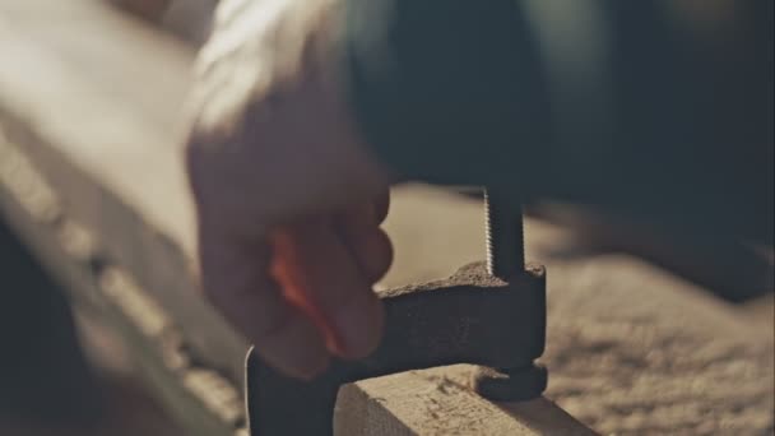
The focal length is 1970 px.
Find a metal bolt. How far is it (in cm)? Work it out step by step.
Position in the image: (507, 269)
Edge pixels: (500, 193), (513, 399)
Apparent size = √((513 − 500)² + (399 − 193)²) = 206 px
Physical size ≈ 6.3 cm
Distance from the camera = focal length × physical size ÷ apparent size = 1970 × 6.3 ÷ 206 = 60.2 cm
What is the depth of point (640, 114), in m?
0.423
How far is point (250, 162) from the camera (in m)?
0.467
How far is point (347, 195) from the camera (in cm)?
46.8
